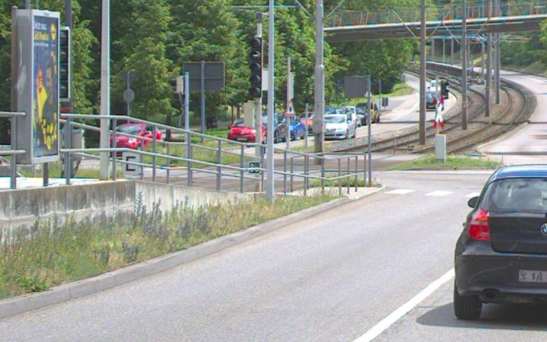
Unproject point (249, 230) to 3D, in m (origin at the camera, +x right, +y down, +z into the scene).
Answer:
(-0.34, 0.84, 32.20)

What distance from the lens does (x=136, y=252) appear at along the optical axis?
1015 inches

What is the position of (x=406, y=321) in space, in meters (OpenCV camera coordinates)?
(1.18, 1.33, 20.16)

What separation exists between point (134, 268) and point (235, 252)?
495cm

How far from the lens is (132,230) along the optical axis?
96.7 feet

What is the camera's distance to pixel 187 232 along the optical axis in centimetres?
2792

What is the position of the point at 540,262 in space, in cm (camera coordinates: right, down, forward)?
(226, 77, 1910)

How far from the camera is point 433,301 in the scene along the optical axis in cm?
2236

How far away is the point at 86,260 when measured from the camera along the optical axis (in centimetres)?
2340

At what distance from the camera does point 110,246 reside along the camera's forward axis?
27889mm

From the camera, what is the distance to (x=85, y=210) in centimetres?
2885

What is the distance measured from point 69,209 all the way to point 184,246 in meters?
1.54

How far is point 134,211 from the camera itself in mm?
31309

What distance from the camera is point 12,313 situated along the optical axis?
61.9ft
